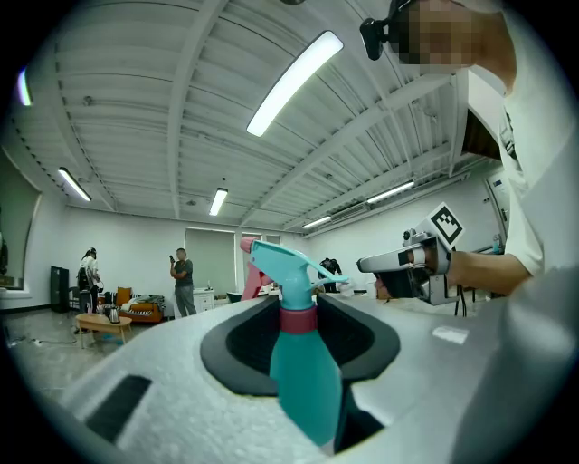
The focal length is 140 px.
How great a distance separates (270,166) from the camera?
2.29 m

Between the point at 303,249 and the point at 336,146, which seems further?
the point at 303,249

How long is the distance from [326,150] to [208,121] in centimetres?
164.0

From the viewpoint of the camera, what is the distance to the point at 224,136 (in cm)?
153.9

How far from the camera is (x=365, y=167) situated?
8.125 feet

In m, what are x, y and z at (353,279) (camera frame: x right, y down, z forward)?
(2.226, 1.816, 4.591)

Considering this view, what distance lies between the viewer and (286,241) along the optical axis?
5.66 meters

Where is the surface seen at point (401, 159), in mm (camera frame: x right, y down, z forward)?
(2277, -1467, 2222)

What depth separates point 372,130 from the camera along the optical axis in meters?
1.62

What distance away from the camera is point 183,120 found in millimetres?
1115

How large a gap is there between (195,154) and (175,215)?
2.23 meters

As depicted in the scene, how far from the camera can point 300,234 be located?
625.6 centimetres

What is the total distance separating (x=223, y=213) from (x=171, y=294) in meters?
2.72

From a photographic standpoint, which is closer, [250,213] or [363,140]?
[363,140]

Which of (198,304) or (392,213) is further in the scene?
(392,213)

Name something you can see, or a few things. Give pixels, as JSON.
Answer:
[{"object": "spray bottle", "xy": [305, 372]}]

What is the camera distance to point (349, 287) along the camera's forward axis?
4.36 metres

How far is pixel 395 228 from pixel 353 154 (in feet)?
9.67
